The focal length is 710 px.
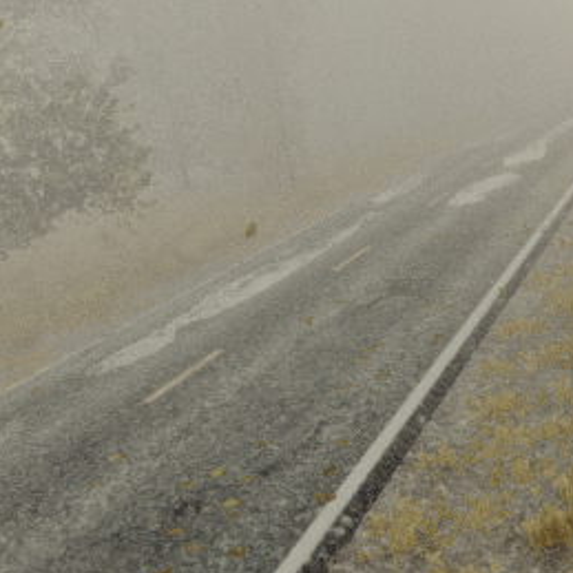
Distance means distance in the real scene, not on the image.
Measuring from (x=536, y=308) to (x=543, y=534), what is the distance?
491 cm

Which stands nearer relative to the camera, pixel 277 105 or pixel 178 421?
pixel 178 421

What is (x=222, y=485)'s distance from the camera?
24.3 ft

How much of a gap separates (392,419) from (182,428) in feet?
8.19

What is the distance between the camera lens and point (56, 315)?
18585 mm

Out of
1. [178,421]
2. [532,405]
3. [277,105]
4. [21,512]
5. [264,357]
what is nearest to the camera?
[532,405]

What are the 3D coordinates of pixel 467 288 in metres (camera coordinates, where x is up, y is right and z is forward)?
(-0.02, 2.87, 10.95)

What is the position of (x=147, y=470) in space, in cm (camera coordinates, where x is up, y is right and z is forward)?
(-175, -130, 811)

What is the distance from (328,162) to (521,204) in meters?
21.7

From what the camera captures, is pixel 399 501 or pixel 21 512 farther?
pixel 21 512

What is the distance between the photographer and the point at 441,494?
257 inches

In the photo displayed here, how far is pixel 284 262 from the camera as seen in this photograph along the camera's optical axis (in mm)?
15861

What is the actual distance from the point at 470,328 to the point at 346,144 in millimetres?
32871

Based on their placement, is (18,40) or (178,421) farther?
(18,40)

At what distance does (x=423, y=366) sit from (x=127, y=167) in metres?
11.5

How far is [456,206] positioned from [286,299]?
19.7 feet

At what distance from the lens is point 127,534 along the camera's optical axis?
23.3 ft

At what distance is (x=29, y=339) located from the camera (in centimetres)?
1595

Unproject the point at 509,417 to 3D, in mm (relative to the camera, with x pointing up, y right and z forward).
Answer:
(-1304, 2327, 7369)

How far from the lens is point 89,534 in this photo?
7.26 metres

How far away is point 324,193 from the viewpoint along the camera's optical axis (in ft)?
81.8

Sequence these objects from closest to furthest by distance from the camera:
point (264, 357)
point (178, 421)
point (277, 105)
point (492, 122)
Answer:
point (178, 421)
point (264, 357)
point (277, 105)
point (492, 122)
